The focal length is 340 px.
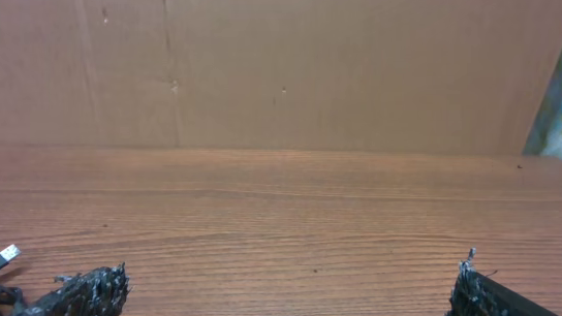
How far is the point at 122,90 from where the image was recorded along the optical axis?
595mm

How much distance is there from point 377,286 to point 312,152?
33.1cm

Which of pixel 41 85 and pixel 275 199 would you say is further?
pixel 41 85

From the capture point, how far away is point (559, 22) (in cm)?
53.1

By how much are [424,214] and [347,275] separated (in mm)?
167

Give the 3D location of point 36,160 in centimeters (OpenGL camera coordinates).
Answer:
(-41.2, -0.4, -57.5)

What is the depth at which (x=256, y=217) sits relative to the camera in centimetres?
43.4

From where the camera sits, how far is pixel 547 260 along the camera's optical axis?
14.30 inches

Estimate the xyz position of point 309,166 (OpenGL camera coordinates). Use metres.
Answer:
(0.049, -0.015, -0.570)

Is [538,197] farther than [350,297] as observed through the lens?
Yes

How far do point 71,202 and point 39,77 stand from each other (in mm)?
272

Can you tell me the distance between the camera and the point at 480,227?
41.8 cm

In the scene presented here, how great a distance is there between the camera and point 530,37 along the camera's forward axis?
0.542 metres

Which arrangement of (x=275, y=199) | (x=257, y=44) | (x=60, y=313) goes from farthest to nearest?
(x=257, y=44), (x=275, y=199), (x=60, y=313)

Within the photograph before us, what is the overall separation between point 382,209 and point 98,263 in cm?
34.8

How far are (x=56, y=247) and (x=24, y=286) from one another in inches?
2.23

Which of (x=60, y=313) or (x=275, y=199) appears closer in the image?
(x=60, y=313)

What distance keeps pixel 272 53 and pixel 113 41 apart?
0.263 m

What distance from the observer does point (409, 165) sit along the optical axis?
0.582m

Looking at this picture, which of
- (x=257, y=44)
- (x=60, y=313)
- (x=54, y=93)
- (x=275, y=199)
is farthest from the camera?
(x=54, y=93)

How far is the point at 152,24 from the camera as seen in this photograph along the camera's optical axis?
1.804 ft

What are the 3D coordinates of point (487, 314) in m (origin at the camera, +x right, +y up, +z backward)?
(0.049, -0.038, -0.078)

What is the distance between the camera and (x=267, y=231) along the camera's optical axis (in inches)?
16.00
